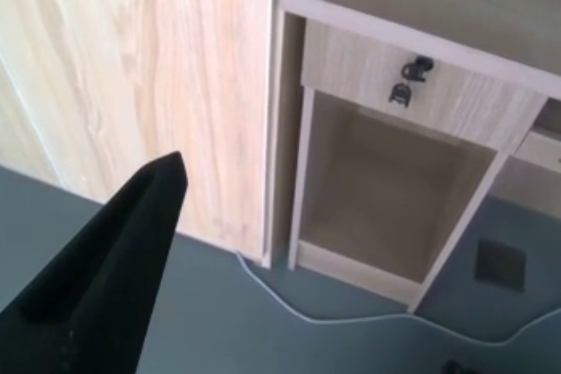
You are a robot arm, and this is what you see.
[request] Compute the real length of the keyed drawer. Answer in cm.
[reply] 26.1
